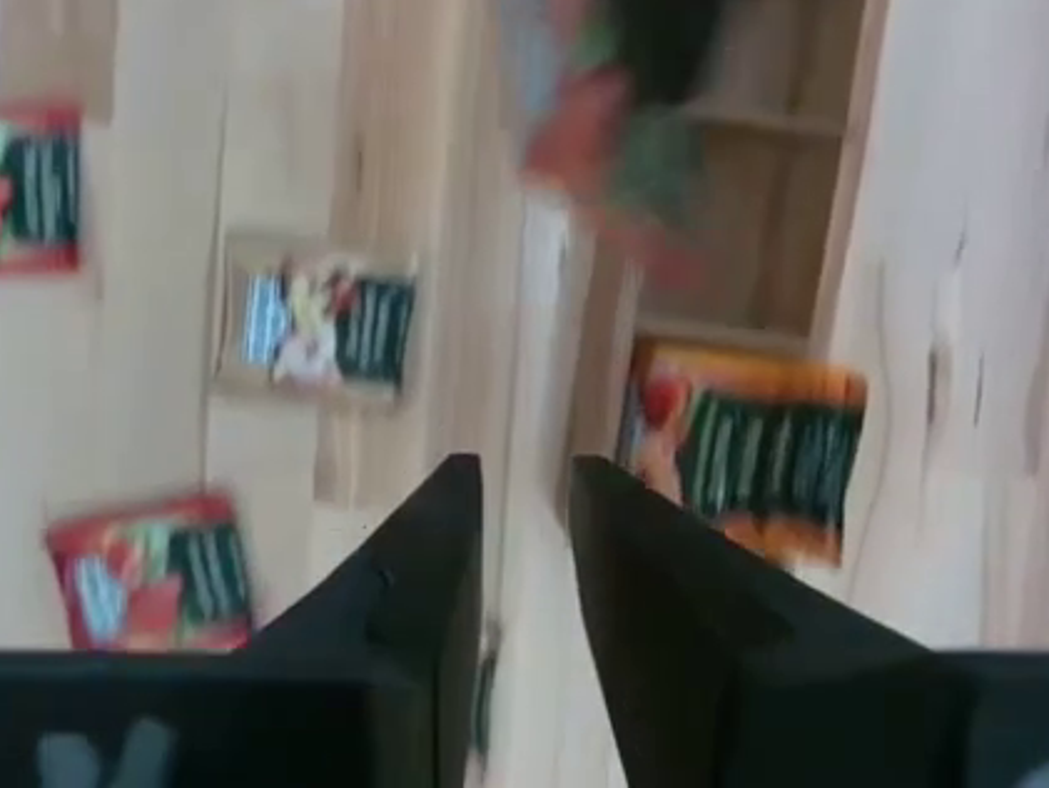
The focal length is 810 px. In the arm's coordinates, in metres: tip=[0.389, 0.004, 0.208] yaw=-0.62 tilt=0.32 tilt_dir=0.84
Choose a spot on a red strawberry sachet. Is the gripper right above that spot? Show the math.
Red strawberry sachet: at (150, 559)
Where the gripper would land: (456, 366)
Gap right in the image ≈ -0.123 m
Gap up in the image ≈ -0.078 m
Image right, in the arm's axes = (cos(yaw), sin(yaw)) = (cos(-0.62), sin(-0.62)) = (0.814, -0.581)
Image up, in the arm's axes = (-sin(yaw), cos(yaw)) = (0.581, 0.814)
Move = gap right × image right + gap up × image up = -0.123 × (0.814, -0.581) + (-0.078) × (0.581, 0.814) = (-0.145, 0.008) m
Target = tip + move = (0.389, 0.004) + (-0.145, 0.008) = (0.244, 0.012) m
Distance to move = √((-0.145)² + 0.008²) = 0.145 m
Lined up (within 0.02 m)? 0.145 ≥ 0.02, so no
